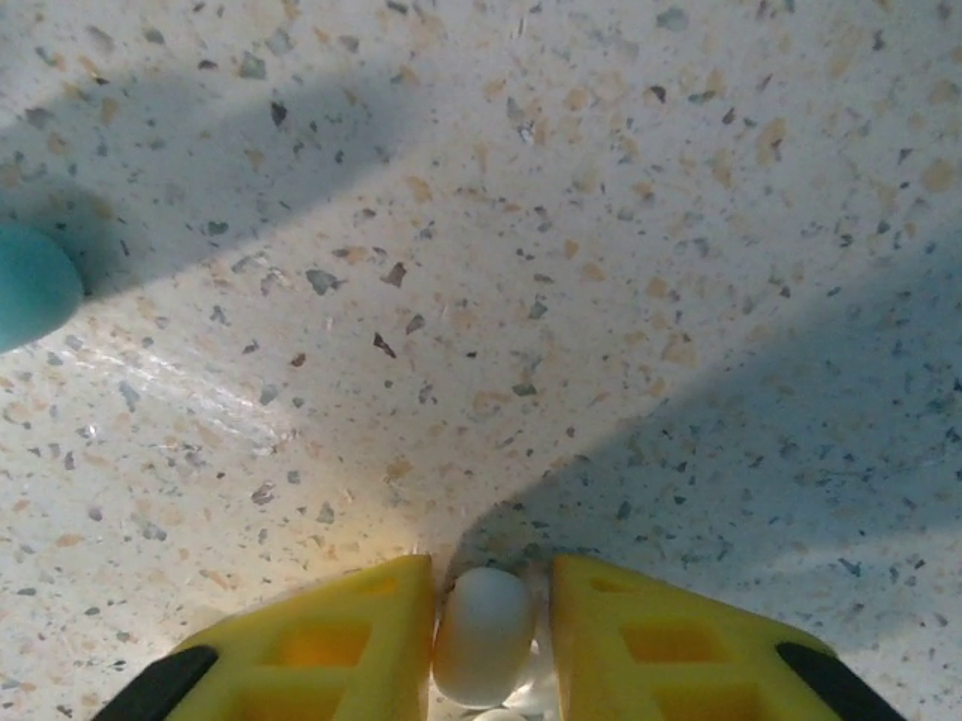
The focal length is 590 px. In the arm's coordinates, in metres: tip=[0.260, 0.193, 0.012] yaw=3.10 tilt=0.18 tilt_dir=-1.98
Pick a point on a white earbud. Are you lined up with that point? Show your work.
White earbud: at (483, 631)
Where the gripper would land: (491, 584)
Error right in the image ≈ -0.002 m
Error up in the image ≈ 0.000 m
Image right, in the arm's axes = (cos(yaw), sin(yaw)) = (cos(3.10), sin(3.10)) = (-0.999, 0.042)
Image up, in the arm's axes = (-sin(yaw), cos(yaw)) = (-0.042, -0.999)
Move = error right · image right + error up · image up = -0.002 · (-0.999, 0.042) + 0.000 · (-0.042, -0.999) = (0.002, 0.000) m
New position = tip + move = (0.260, 0.193) + (0.002, 0.000) = (0.262, 0.193) m
Length of the move = √(0.002² + 0.000²) = 0.002 m
Lined up (within 0.02 m)? 0.002 < 0.02, so yes
